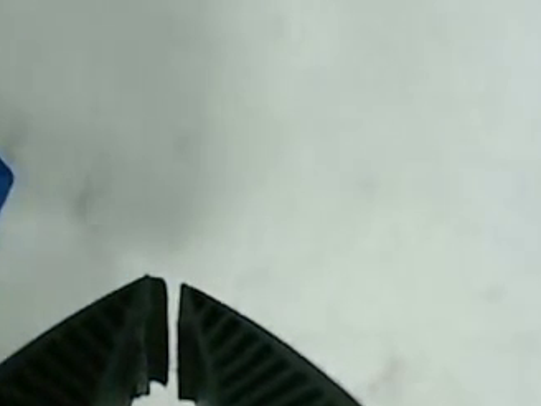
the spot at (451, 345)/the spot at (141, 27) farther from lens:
The spot at (451, 345)
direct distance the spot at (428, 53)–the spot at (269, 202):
1.6 inches
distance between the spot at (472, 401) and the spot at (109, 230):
3.4 inches
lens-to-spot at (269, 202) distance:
5.8 inches
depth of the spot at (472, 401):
6.4 inches
